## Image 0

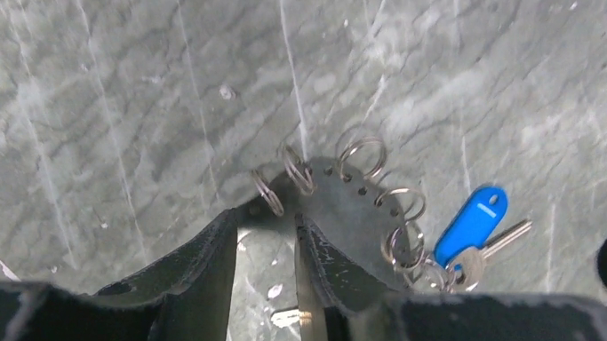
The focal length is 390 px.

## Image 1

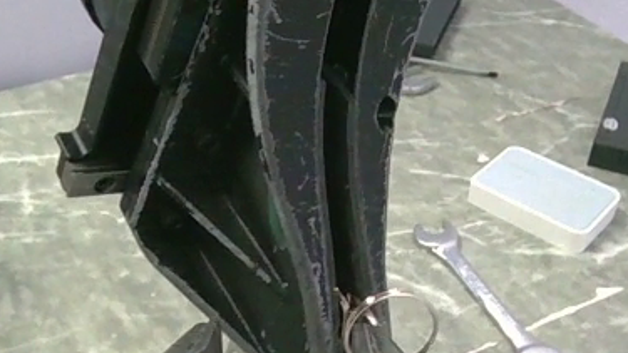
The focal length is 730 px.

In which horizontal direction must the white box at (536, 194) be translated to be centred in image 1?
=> Left
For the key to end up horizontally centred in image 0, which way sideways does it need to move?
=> Left
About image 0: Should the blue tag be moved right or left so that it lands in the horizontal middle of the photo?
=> Left
